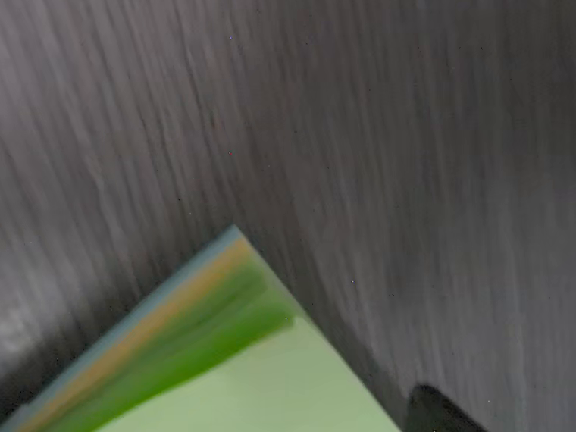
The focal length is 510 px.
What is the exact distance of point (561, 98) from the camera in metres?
0.112

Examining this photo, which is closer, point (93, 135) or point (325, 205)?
point (93, 135)

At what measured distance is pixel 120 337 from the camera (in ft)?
0.315

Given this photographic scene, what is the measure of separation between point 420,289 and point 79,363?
0.071m

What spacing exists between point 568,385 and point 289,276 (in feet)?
0.253

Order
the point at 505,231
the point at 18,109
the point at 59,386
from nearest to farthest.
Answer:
the point at 18,109 → the point at 59,386 → the point at 505,231

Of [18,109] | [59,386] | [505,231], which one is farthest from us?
[505,231]

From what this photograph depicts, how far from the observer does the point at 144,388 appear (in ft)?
0.307

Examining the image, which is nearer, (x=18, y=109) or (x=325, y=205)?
(x=18, y=109)

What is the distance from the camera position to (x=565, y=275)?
0.432 feet

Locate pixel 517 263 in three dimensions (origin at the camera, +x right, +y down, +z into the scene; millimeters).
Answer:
(45, 8, 126)

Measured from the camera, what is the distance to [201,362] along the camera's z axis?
0.096m

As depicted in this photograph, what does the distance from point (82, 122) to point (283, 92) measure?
0.118 ft

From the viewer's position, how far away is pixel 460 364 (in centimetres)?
13.2

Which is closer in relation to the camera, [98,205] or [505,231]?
[98,205]

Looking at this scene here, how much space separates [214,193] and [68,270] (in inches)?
1.19

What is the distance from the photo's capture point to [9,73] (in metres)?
0.073

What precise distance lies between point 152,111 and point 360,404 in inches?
2.80

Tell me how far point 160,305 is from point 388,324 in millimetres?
50

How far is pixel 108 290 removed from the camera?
9.4cm

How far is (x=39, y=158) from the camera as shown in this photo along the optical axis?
8.0 cm

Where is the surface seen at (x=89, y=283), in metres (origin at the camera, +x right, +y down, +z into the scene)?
(-0.037, 0.012, 0.093)

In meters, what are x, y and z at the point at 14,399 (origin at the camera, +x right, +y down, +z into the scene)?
(-0.054, 0.035, 0.097)
